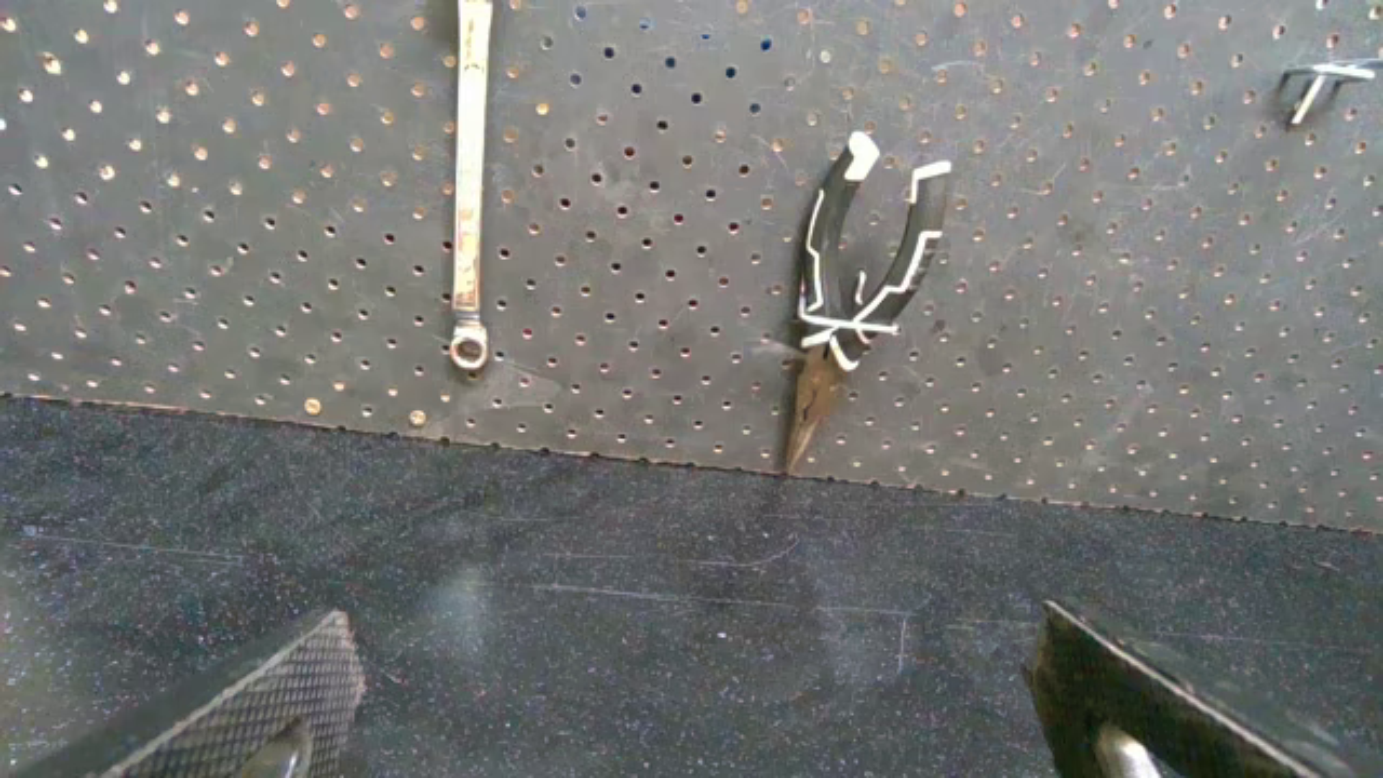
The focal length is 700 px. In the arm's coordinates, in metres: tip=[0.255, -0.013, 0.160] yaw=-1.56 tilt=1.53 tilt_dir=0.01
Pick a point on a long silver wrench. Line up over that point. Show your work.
Long silver wrench: at (467, 282)
Where the gripper would land: below the image
Gap right in the image ≈ -0.105 m
Gap up in the image ≈ 0.236 m
Image right, in the arm's axes = (cos(yaw), sin(yaw)) = (cos(-1.56), sin(-1.56)) = (0.011, -1.000)
Image up, in the arm's axes = (-sin(yaw), cos(yaw)) = (1.000, 0.011)
Move = gap right * image right + gap up * image up = -0.105 * (0.011, -1.000) + 0.236 * (1.000, 0.011) = (0.235, 0.108) m
Target = tip + move = (0.255, -0.013) + (0.235, 0.108) = (0.490, 0.095) m
Length of the move = sqrt(0.235^2 + 0.108^2) = 0.259 m
Lined up to begin with (within 0.02 m)? 0.259 >= 0.02, so no
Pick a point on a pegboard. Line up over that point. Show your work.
Pegboard: at (1131, 364)
Where the gripper would land: below the image
Gap right in the image ≈ 0.232 m
Gap up in the image ≈ 0.274 m
Image right, in the arm's axes = (cos(yaw), sin(yaw)) = (cos(-1.56), sin(-1.56)) = (0.011, -1.000)
Image up, in the arm's axes = (-sin(yaw), cos(yaw)) = (1.000, 0.011)
Move = gap right * image right + gap up * image up = 0.232 * (0.011, -1.000) + 0.274 * (1.000, 0.011) = (0.277, -0.229) m
Target = tip + move = (0.255, -0.013) + (0.277, -0.229) = (0.532, -0.242) m
Length of the move = sqrt(0.277^2 + (-0.229)^2) = 0.359 m
Lined up to begin with (within 0.02 m)? 0.359 >= 0.02, so no
